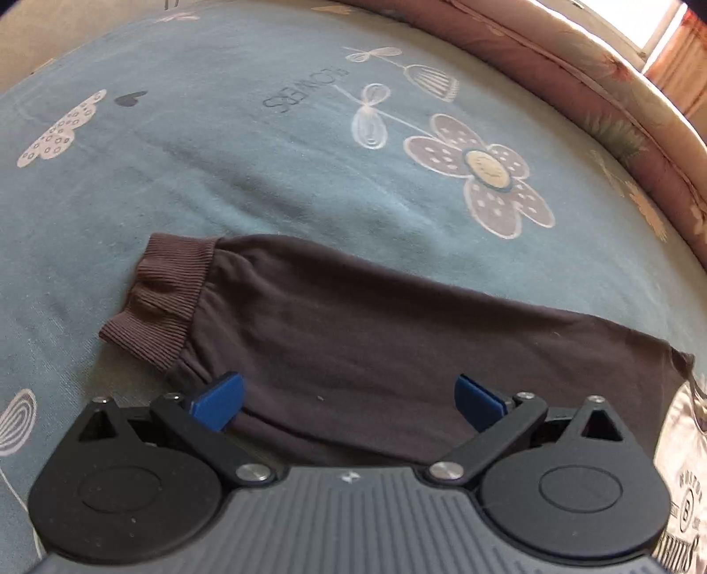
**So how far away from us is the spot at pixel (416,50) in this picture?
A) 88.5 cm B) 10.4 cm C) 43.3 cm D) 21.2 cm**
C

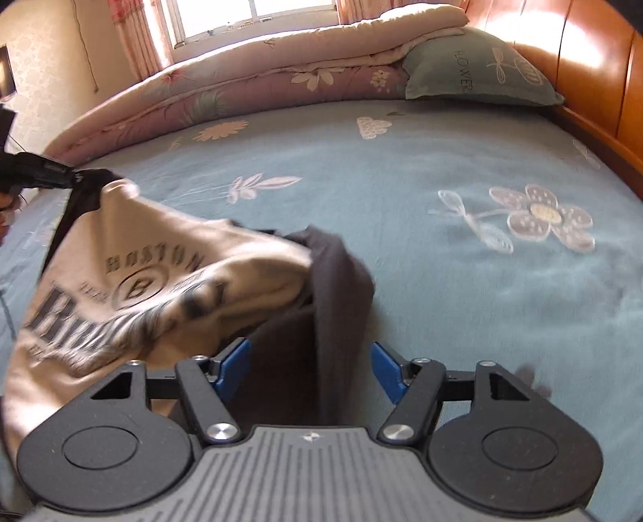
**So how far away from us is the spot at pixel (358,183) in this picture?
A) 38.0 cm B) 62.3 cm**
A

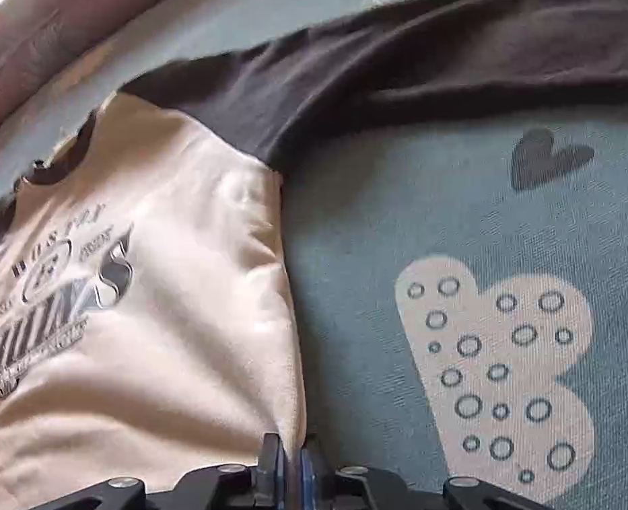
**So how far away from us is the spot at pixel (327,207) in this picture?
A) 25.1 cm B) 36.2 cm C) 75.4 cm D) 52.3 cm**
A

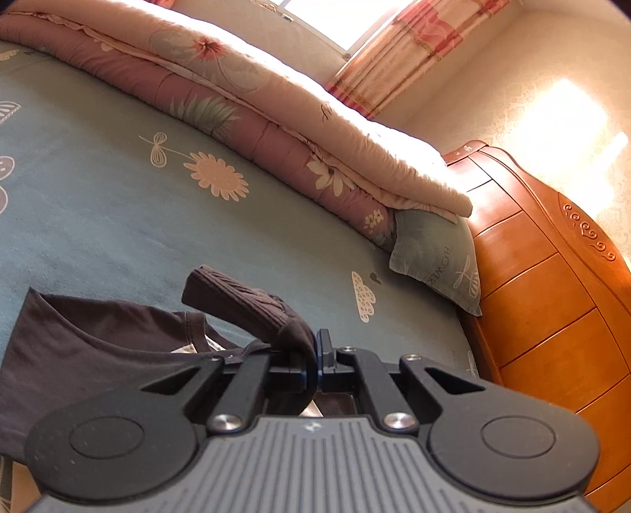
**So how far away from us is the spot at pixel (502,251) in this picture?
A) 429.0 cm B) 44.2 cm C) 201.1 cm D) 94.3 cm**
D

